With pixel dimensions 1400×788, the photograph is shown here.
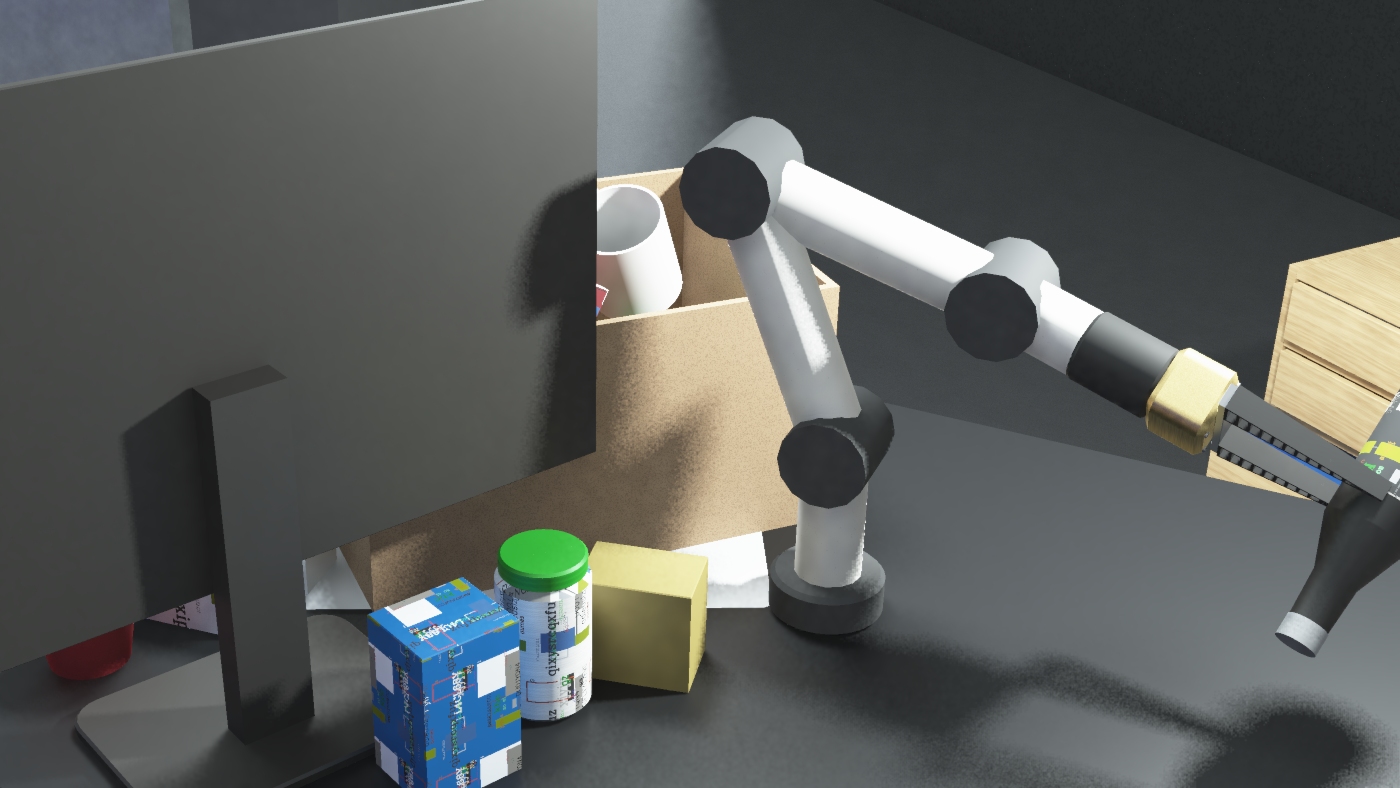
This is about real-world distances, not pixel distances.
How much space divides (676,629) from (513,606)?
5.09 inches

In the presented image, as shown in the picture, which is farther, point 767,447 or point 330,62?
point 767,447

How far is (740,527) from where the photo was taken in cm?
157.9

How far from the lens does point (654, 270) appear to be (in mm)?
1575

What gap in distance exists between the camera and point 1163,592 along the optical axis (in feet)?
4.997

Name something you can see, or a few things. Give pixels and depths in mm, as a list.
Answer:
- bottle (1350, 543): 1251 mm
- mug (642, 265): 1562 mm

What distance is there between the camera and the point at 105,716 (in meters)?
1.319

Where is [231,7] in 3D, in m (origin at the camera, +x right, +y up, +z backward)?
(-0.684, 0.564, -2.708)

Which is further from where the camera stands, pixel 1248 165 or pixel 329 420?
pixel 1248 165

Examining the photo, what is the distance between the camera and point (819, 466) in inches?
54.81

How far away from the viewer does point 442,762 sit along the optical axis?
1.241 m

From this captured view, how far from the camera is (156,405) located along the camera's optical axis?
117.8cm

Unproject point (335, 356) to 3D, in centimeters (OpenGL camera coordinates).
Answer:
(-24.7, 2.5, -125.6)

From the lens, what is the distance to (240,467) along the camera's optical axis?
1.206 meters

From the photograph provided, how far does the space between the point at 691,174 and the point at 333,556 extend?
455mm

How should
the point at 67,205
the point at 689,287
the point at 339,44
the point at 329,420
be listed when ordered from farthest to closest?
the point at 689,287 → the point at 329,420 → the point at 339,44 → the point at 67,205

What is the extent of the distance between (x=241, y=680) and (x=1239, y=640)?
764 mm

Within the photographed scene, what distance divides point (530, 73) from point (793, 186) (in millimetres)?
206
